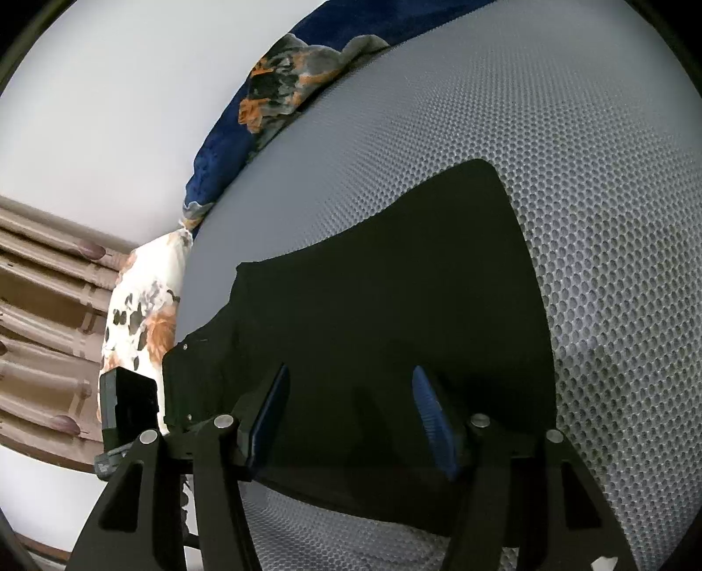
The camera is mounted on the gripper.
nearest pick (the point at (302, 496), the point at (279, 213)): the point at (302, 496)
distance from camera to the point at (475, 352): 126 mm
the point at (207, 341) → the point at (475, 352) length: 333 mm
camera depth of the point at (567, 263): 104 mm
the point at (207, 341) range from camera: 333 mm
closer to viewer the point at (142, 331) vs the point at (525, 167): the point at (525, 167)
